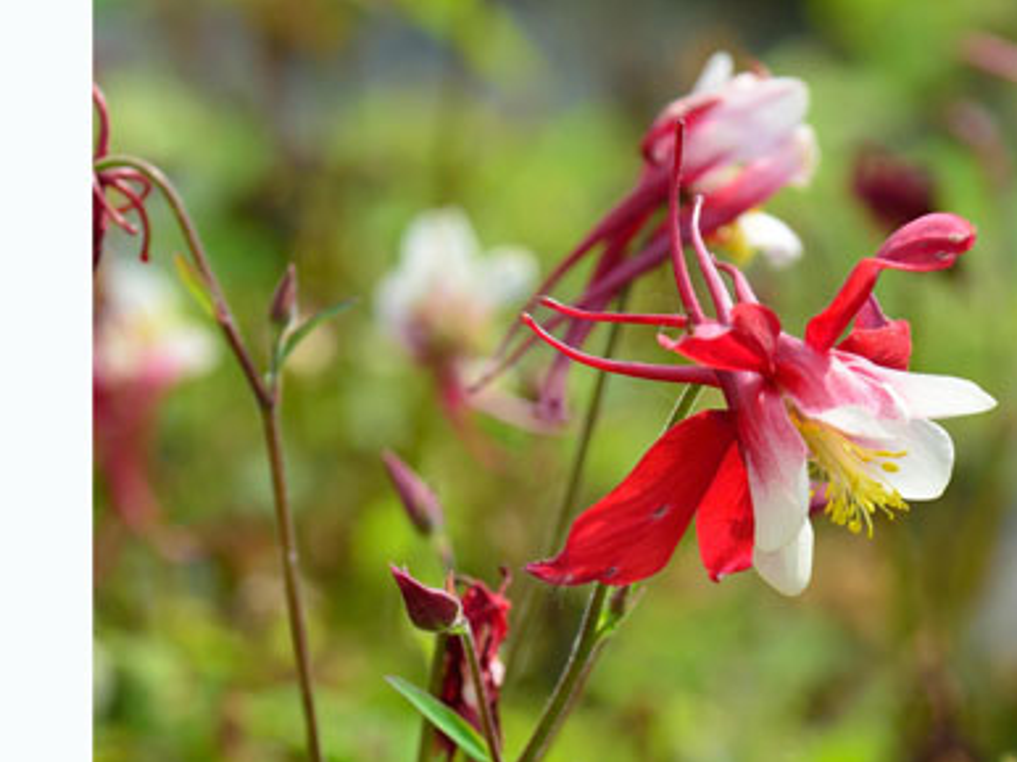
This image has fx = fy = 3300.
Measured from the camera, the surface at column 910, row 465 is 407 millimeters away.
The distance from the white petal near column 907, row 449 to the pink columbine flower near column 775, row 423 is 18 millimeters.
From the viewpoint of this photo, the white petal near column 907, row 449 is 402 millimeters away.
